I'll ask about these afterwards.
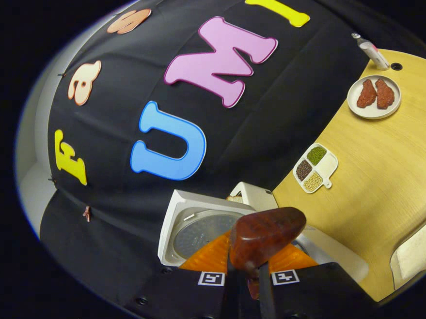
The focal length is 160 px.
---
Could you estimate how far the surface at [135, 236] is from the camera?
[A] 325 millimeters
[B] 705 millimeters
[B] 705 millimeters
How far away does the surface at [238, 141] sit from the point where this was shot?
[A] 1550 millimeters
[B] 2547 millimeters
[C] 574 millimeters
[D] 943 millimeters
[C] 574 millimeters
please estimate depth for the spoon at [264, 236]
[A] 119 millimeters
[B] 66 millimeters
[B] 66 millimeters
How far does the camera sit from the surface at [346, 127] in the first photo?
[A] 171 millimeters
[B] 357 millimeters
[B] 357 millimeters
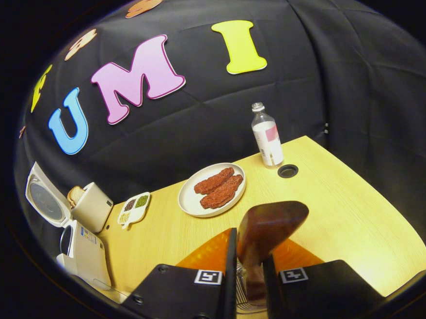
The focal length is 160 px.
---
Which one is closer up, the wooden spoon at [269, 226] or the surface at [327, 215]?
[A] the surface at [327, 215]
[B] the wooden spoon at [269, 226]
[B] the wooden spoon at [269, 226]
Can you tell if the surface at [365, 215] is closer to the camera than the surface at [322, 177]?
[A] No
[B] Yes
[B] Yes
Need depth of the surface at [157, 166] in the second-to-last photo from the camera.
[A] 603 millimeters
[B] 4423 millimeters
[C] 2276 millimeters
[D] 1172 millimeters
[A] 603 millimeters
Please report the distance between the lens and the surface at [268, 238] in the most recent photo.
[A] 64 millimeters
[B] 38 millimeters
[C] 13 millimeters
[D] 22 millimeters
[A] 64 millimeters
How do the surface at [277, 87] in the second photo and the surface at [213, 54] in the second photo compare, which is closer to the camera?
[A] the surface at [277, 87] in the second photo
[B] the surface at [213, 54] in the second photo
[B] the surface at [213, 54] in the second photo
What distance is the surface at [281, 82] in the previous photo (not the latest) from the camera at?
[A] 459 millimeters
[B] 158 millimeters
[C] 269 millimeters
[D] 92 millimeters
[A] 459 millimeters
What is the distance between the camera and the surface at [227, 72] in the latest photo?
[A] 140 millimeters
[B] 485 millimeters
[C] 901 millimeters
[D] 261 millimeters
[B] 485 millimeters
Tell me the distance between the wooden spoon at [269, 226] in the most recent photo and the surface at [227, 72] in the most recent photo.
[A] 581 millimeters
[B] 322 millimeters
[A] 581 millimeters
